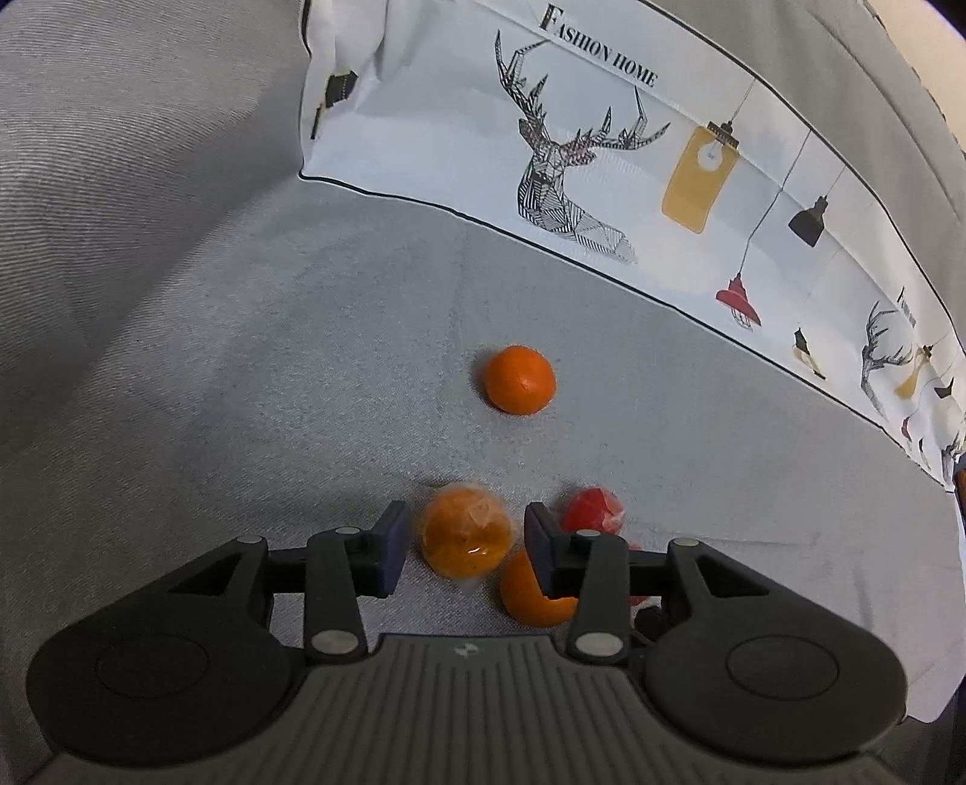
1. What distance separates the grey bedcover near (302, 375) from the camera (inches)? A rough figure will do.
about 8 in
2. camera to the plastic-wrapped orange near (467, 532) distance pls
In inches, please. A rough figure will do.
about 7 in
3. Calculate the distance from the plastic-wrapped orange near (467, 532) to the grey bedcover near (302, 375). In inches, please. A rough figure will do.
about 4 in
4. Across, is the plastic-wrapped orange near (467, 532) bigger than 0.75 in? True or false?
true
